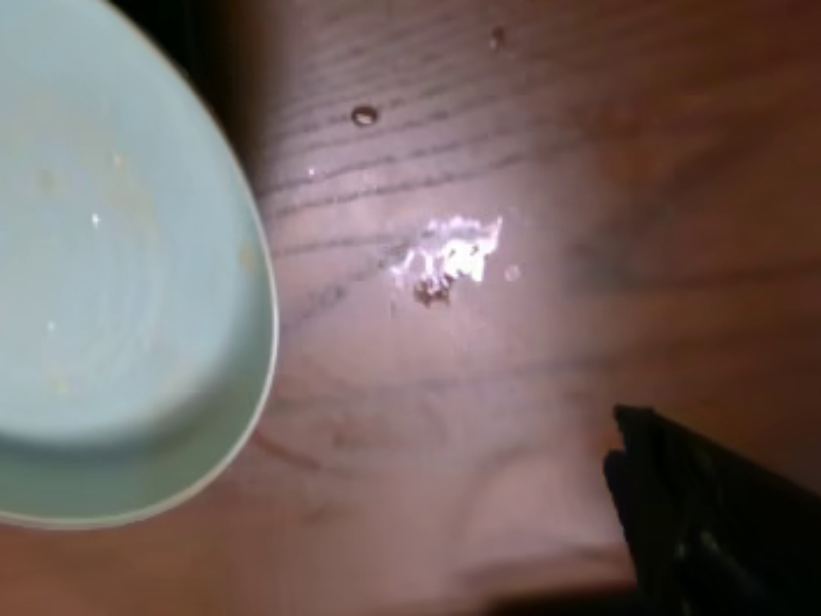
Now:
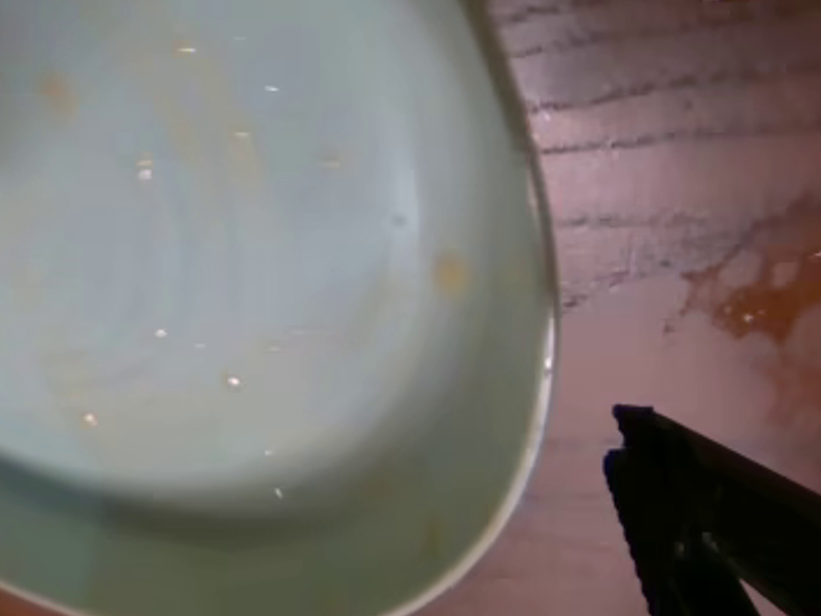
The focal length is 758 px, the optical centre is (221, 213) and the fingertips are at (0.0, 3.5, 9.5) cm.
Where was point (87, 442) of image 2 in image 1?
[59, 404]
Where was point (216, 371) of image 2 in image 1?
[137, 340]
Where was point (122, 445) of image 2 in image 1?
[83, 404]
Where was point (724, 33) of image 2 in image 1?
[373, 140]
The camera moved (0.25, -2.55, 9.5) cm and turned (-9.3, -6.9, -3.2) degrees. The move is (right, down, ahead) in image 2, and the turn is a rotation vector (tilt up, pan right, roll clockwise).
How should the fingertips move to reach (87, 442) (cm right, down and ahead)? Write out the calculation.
Match in image 1: (59, 404)
Lens distortion: small
Without the rotation = (59, 404) rotated by (9.3, 6.9, 3.2) degrees = (149, 269)
Disparity in y = 269 - 442 = -173 px
Pixels from centre = 269 - 213 = 56 px
Depth = (focal length * move down - pixels from centre * move ahead) / disparity = (758 * (-2.55) - 56 * 9.5) / (-173) = (-1932.9 - 532) / (-173) = -2464.9 / (-173) = 14.2 cm
Right of the camera = (x - centre x) * depth / focal length = (87 - 221) * 14.2 / 758 = -2.5 cm
Down from the camera = (y - centre y) * depth / focal length = (442 - 213) * 14.2 / 758 = 4.3 cm
From the fingertips = (right, down, depth) - fingertips = (-2.5, 4.3, 14.2) - (0.0, 3.5, 9.5) = (-2.5, 0.8, 4.7) cm
Between the fingers? no
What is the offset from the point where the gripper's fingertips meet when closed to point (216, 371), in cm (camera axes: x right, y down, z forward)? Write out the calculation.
Match in image 1: (137, 340)
Lens distortion: small
Without the rotation = (137, 340) rotated by (9.3, 6.9, 3.2) degrees = (226, 213)
Disparity in y = 213 - 371 = -158 px
Pixels from centre = 213 - 213 = 0 px
Depth = (focal length * move down - pixels from centre * move ahead) / disparity = (758 * (-2.55) - 0 * 9.5) / (-158) = (-1932.9 - 0) / (-158) = -1932.9 / (-158) = 12.2 cm
Right of the camera = (x - centre x) * depth / focal length = (216 - 221) * 12.2 / 758 = -0.1 cm
Down from the camera = (y - centre y) * depth / focal length = (371 - 213) * 12.2 / 758 = 2.5 cm
From the fingertips = (right, down, depth) - fingertips = (-0.1, 2.5, 12.2) - (0.0, 3.5, 9.5) = (-0.1, -1.0, 2.7) cm
Between the fingers? no
